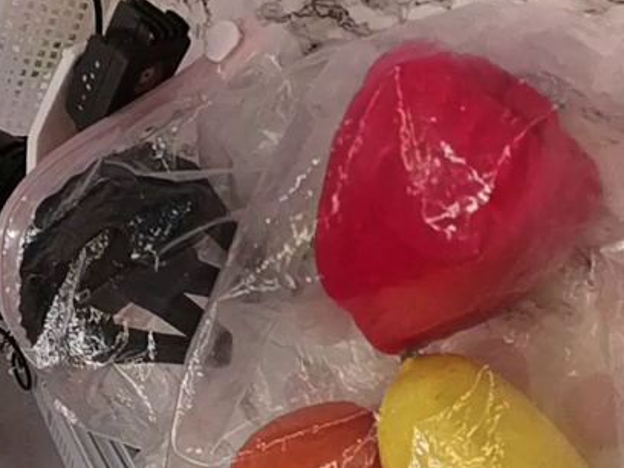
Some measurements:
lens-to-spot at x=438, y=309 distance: 5.1 inches
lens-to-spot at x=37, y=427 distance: 20.7 inches
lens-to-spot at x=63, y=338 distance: 7.0 inches
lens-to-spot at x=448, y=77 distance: 4.7 inches
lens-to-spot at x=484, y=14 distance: 7.2 inches
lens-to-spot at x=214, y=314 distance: 7.6 inches
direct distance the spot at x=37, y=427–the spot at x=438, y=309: 22.4 inches
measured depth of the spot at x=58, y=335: 7.0 inches
